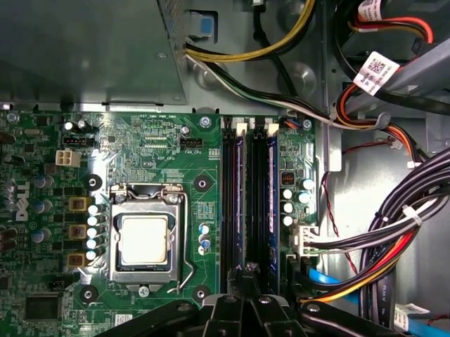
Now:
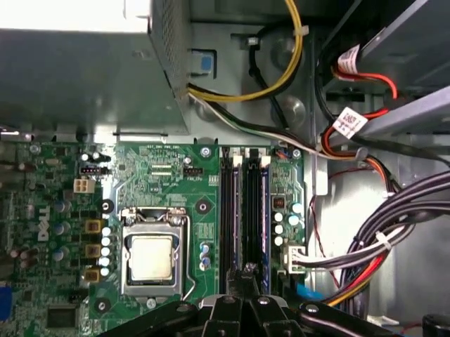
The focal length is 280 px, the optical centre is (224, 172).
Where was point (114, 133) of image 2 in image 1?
[103, 103]
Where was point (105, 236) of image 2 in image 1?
[91, 215]
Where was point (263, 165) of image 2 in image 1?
[270, 133]
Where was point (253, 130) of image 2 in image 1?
[258, 98]
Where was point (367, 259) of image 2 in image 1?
[393, 237]
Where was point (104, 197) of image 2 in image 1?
[91, 172]
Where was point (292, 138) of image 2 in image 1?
[303, 106]
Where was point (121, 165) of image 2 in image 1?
[111, 136]
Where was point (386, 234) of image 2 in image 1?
[415, 208]
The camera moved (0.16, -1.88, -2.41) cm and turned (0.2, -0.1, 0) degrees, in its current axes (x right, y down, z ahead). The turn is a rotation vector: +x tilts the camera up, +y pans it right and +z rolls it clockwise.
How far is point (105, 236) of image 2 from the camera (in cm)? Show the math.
Same point in image 1: (91, 215)
Lens distortion: small
With the camera's turn undone = (91, 215) rotated by (-0.2, 0.1, 0) degrees = (92, 216)
Shift in y = 216 - 236 = -20 px
Pixels from centre = 216 - 172 = 44 px
Depth = (focal length * move down - pixels from centre * move ahead) / shift = (280 * (-1.88) - 44 * (-2.41)) / (-20) = (-526.4 - (-106.04)) / (-20) = -420.36 / (-20) = 21.0 cm
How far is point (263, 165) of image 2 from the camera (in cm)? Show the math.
Same point in image 1: (270, 133)
Lens distortion: small
With the camera's turn undone = (270, 133) rotated by (-0.2, 0.1, 0) degrees = (270, 134)
Shift in y = 134 - 165 = -31 px
Pixels from centre = 134 - 172 = -38 px
Depth = (focal length * move down - pixels from centre * move ahead) / shift = (280 * (-1.88) - (-38) * (-2.41)) / (-31) = (-526.4 - 91.58) / (-31) = -617.98 / (-31) = 19.9 cm
